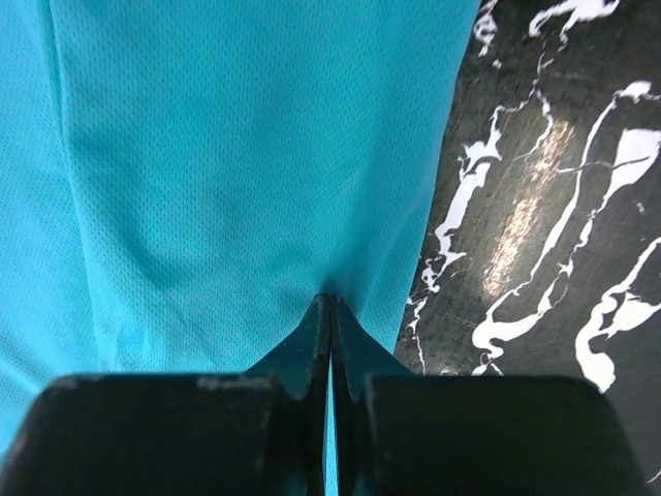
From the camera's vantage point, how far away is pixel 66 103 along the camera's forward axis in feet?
0.362

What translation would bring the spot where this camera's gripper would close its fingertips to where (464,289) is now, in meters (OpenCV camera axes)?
(0.050, -0.006, 0.000)

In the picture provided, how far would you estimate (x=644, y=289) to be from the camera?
14.5 centimetres

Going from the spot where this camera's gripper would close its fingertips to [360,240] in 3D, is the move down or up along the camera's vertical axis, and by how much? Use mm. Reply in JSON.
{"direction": "up", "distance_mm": 23}

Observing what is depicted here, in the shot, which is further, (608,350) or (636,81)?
(608,350)

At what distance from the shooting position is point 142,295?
13.4 centimetres

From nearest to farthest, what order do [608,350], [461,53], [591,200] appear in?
[461,53] → [591,200] → [608,350]

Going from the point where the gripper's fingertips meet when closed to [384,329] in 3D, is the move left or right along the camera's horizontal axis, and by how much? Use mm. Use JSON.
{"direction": "right", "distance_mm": 20}

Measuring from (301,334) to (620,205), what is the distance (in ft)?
0.369

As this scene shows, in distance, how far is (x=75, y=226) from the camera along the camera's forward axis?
0.139 metres

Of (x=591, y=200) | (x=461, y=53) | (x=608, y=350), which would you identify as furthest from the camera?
(x=608, y=350)

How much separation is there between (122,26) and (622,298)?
18.3 cm

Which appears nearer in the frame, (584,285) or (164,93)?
(164,93)

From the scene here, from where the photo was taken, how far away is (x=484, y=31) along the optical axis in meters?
0.111

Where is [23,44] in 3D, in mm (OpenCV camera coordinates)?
(-87, -58, 112)

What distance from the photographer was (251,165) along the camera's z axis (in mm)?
123

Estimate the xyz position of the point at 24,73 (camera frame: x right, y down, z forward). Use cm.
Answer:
(-9.0, -5.1, 11.5)

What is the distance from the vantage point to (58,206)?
0.446 ft

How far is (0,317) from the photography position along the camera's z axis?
0.159 m

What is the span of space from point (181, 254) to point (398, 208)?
0.072m

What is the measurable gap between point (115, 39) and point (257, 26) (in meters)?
0.037

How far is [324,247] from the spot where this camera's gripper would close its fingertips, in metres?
0.025

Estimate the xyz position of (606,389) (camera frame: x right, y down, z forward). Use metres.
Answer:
(0.114, 0.057, 0.168)

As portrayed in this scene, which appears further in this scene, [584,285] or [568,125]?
[584,285]

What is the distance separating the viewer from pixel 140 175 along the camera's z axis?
120 mm

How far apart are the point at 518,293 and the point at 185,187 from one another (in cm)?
12.2

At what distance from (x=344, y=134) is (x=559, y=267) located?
9.0cm
